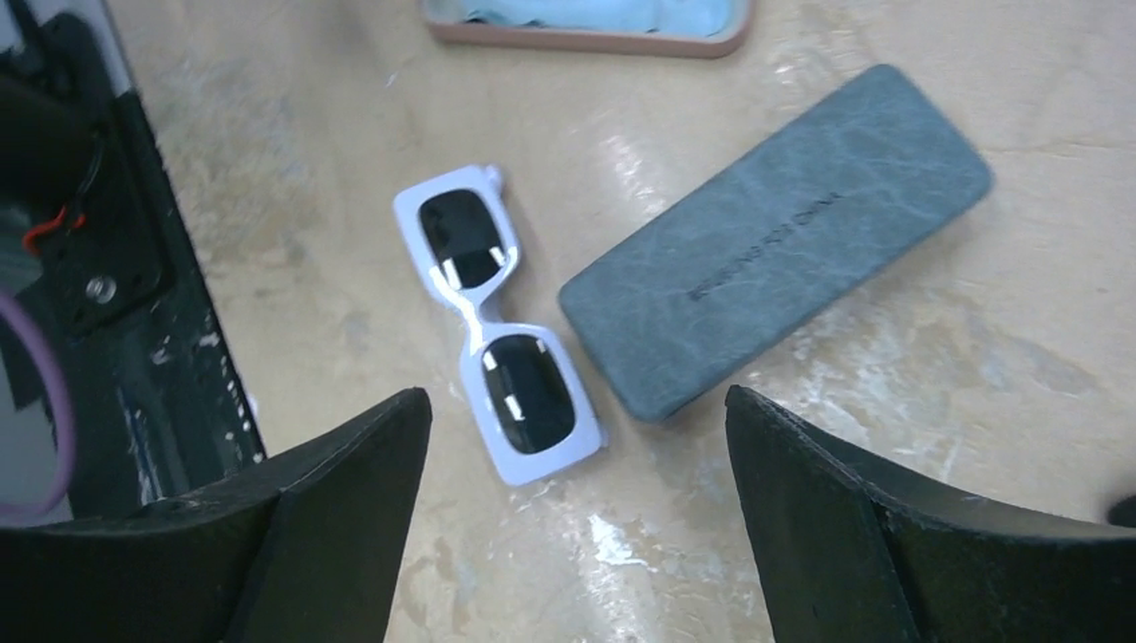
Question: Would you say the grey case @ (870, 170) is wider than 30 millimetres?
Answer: Yes

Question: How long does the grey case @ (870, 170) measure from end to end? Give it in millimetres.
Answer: 158

